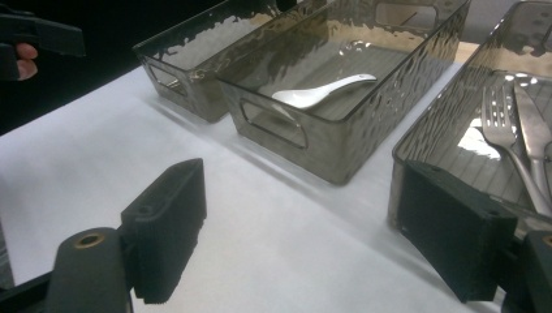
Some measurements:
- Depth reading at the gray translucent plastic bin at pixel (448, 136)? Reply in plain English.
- 26.9 cm from the camera.
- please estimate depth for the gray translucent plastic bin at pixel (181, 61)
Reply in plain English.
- The camera is 44.5 cm from the gray translucent plastic bin at pixel (181, 61).
